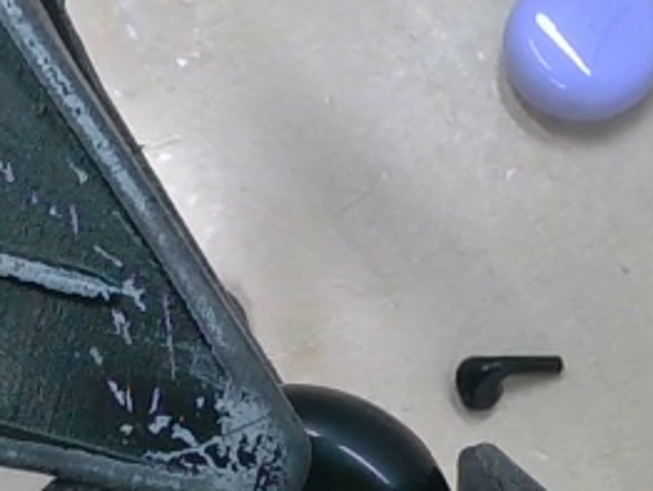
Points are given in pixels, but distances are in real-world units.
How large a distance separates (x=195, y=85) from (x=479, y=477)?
227 millimetres

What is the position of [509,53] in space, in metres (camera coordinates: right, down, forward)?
(0.056, -0.058, 0.312)

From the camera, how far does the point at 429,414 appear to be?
0.972ft

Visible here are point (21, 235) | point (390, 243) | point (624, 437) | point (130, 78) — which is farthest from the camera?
point (130, 78)

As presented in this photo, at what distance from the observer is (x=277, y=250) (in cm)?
31.3

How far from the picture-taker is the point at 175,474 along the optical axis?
120mm

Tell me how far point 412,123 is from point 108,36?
10.7 cm

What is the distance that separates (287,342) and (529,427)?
0.257 ft

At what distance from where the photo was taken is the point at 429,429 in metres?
0.295

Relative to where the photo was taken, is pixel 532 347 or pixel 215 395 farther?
pixel 532 347

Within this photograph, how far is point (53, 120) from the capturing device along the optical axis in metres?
0.117

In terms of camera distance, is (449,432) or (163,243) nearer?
(163,243)

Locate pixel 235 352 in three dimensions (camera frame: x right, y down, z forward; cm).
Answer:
(-1.1, 1.3, 12.1)

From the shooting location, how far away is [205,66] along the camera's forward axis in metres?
0.331

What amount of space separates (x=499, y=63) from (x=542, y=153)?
1.30 inches

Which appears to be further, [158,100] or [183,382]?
[158,100]

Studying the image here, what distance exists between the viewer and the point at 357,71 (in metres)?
0.328

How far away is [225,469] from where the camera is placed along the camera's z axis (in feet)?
0.396

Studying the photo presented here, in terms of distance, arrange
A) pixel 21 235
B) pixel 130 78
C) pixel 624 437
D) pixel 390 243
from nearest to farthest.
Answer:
pixel 21 235 < pixel 624 437 < pixel 390 243 < pixel 130 78

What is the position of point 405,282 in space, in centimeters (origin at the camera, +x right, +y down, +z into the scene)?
(2.4, 1.2, 30.8)

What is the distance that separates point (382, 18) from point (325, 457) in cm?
22.8

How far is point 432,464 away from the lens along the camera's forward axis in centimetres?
13.5
